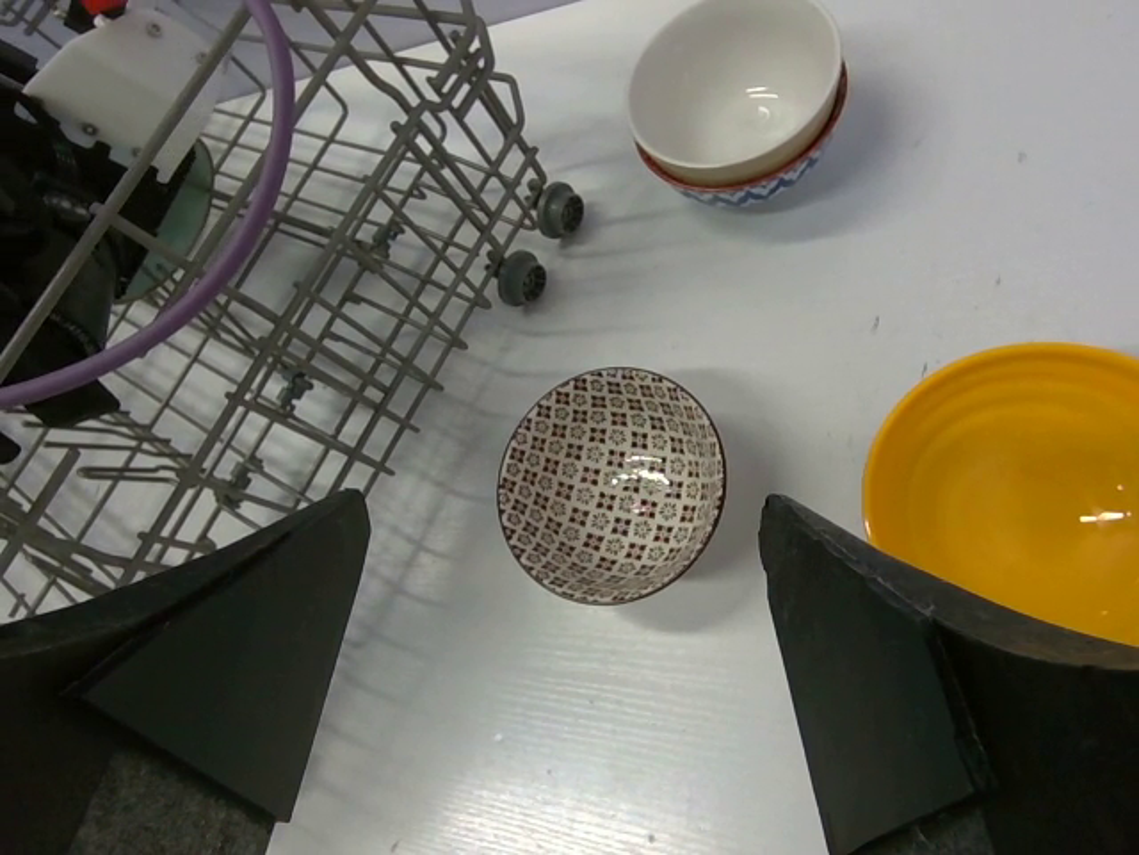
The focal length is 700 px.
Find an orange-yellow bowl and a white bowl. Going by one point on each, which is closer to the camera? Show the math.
Orange-yellow bowl: pixel (1024, 490), depth ~ 29.5 cm
White bowl: pixel (734, 86), depth ~ 40.2 cm
Comparison: 29.5 < 40.2
Closer to the camera: orange-yellow bowl
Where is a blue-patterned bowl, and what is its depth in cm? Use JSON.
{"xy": [757, 184], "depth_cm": 36.6}
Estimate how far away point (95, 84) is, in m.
0.286
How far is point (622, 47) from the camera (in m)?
0.502
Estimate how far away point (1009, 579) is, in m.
0.287
